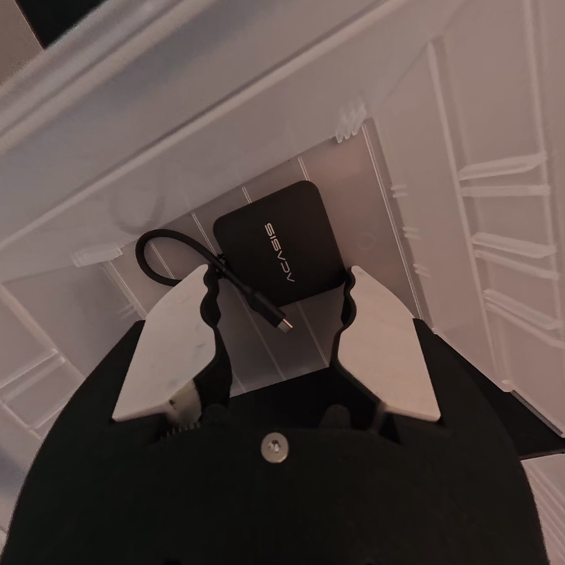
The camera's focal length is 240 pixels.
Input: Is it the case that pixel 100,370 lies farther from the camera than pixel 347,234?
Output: No
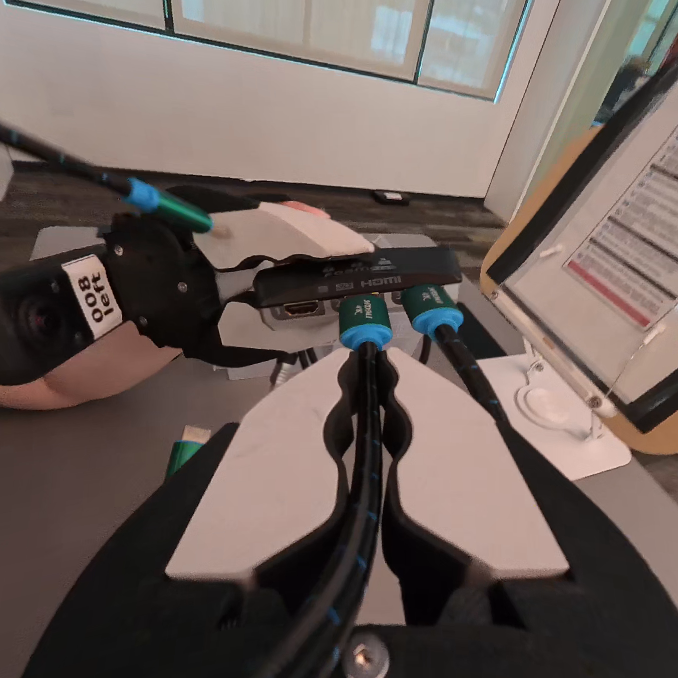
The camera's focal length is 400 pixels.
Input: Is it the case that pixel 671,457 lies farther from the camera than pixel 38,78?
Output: No
